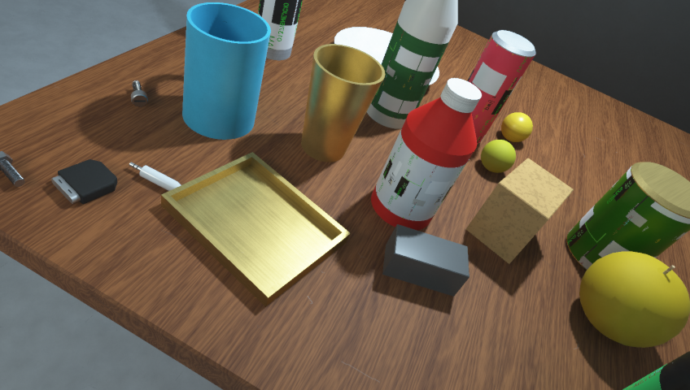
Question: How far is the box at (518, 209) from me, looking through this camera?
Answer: 41.9 cm.

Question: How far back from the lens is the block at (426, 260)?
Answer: 37.9 cm.

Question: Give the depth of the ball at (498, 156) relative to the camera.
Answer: 52.8 cm.

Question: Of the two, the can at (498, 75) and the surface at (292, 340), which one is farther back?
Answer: The can at (498, 75).

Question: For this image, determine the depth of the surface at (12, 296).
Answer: 88.6 cm.

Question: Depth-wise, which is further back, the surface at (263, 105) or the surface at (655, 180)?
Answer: The surface at (263, 105).

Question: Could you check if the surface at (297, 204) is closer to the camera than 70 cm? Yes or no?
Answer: Yes.

